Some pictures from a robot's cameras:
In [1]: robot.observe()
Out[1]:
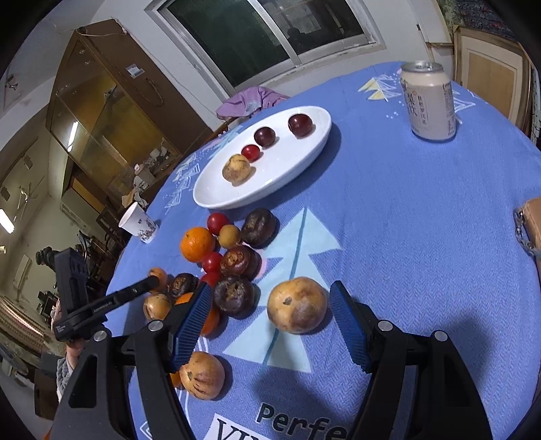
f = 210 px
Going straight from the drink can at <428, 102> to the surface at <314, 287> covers 22 centimeters.
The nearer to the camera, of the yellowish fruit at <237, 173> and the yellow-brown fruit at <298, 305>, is the yellow-brown fruit.
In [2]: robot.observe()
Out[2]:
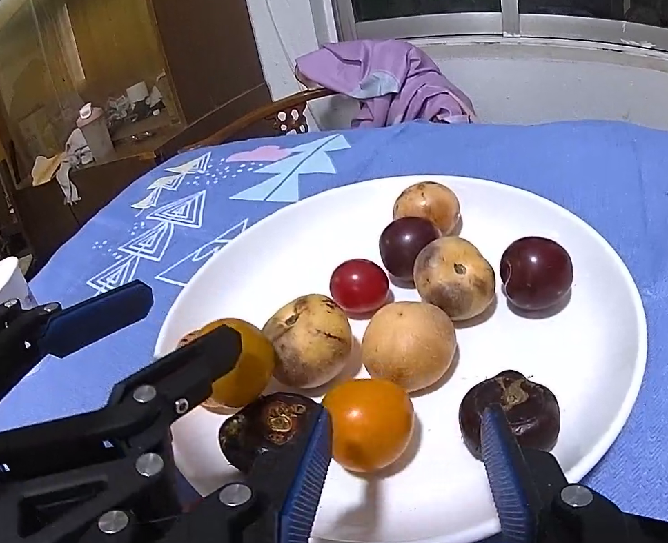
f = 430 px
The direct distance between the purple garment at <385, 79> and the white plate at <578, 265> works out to 84 centimeters.
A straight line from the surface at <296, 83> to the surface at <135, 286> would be 134 centimeters long.
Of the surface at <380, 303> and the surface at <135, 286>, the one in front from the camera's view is the surface at <135, 286>.
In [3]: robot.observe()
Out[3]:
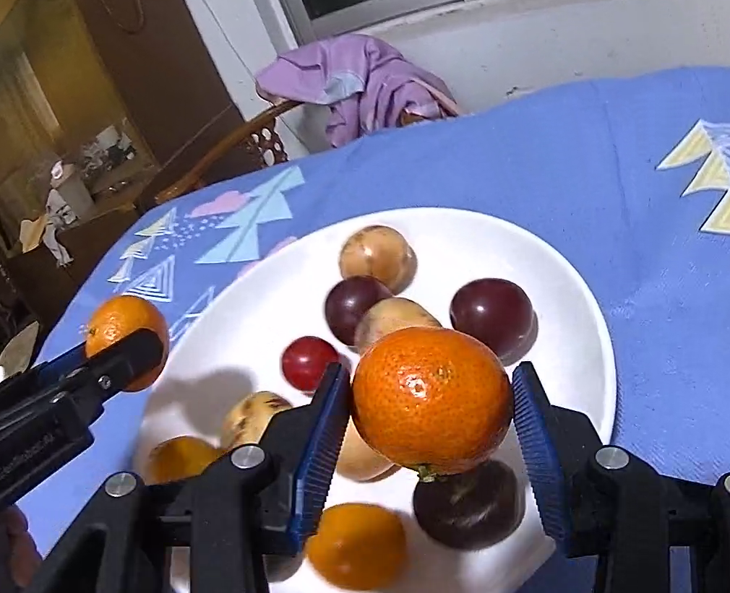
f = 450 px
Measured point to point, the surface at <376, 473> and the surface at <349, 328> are 8 centimeters apart.
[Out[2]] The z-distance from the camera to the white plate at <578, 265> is 21 centimeters.
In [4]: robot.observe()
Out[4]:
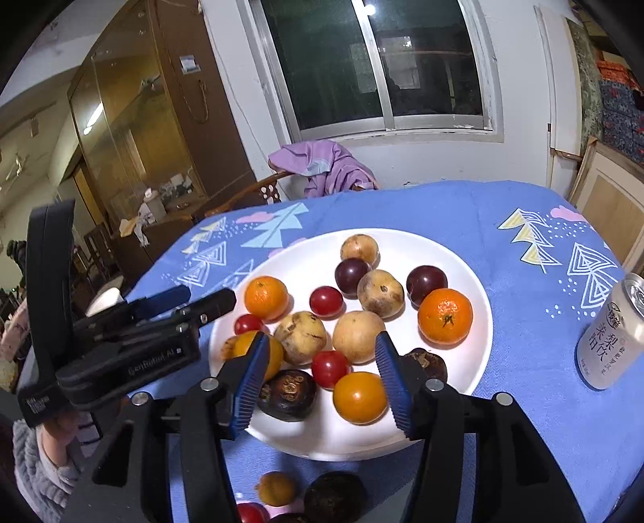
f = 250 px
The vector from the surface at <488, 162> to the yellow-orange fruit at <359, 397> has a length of 129 centimeters.
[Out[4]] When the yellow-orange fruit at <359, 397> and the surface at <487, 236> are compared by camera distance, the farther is the surface at <487, 236>.
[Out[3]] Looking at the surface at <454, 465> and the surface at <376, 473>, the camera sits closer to the surface at <454, 465>.
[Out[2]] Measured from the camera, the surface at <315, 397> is 20 centimeters away.
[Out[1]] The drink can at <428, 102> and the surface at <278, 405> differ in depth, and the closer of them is the surface at <278, 405>.
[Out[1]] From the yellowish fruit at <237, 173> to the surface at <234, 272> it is 17 centimeters.
